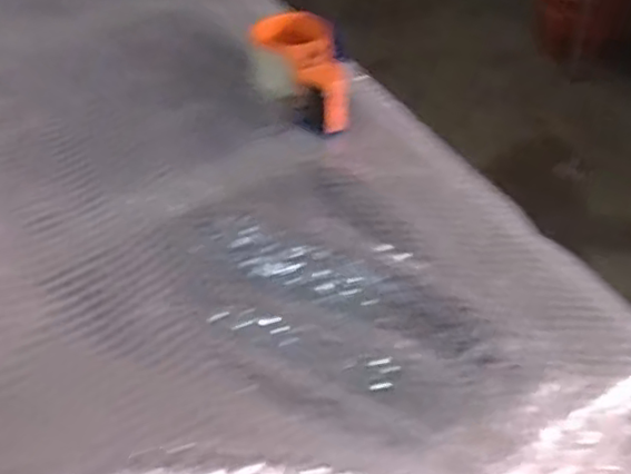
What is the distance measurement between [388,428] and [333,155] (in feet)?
0.99

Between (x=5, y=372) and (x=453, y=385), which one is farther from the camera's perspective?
(x=453, y=385)

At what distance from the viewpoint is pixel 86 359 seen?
1.502 feet

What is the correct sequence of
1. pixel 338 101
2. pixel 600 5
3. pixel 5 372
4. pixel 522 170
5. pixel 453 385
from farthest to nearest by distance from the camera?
pixel 600 5, pixel 522 170, pixel 338 101, pixel 453 385, pixel 5 372

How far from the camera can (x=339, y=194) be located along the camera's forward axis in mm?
648

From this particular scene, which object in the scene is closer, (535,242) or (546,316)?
(546,316)

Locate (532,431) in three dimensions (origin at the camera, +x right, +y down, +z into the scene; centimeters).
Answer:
(14.7, 13.2, 49.1)

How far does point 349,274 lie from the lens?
1.906ft

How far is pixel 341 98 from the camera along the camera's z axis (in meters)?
0.70

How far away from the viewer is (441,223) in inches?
24.60

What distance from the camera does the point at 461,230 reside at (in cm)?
62.0

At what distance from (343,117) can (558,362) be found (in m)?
0.32

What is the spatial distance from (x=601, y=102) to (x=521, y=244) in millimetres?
2241

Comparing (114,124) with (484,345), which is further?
(114,124)

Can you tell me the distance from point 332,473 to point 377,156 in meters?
0.38

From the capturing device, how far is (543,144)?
221.1 cm

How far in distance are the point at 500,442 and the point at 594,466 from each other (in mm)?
116

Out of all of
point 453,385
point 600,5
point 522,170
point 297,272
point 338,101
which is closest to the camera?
point 453,385

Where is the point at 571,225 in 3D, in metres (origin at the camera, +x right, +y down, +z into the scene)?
(0.805, -0.037, 2.259)

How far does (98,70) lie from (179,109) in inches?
4.89

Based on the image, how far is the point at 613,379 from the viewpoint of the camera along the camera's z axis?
0.52 m

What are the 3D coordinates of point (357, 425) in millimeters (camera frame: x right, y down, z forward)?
(28, 123, 477)

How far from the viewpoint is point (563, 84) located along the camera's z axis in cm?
268.4
